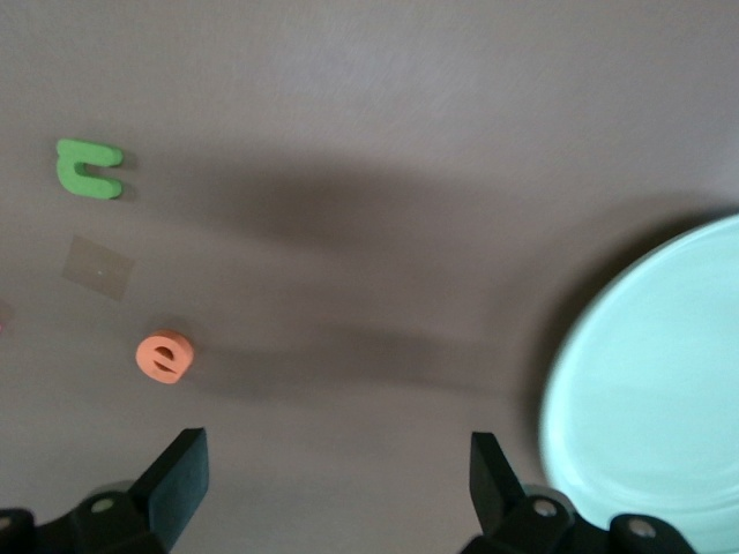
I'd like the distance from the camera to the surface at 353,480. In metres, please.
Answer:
0.257 metres
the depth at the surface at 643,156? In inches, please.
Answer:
8.1 inches
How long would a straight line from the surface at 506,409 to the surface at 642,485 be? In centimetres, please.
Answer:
9.5 centimetres
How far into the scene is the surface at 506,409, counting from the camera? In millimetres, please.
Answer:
244 millimetres
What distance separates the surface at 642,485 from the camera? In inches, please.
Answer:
10.0 inches
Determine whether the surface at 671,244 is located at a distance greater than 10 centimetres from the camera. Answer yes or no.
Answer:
yes
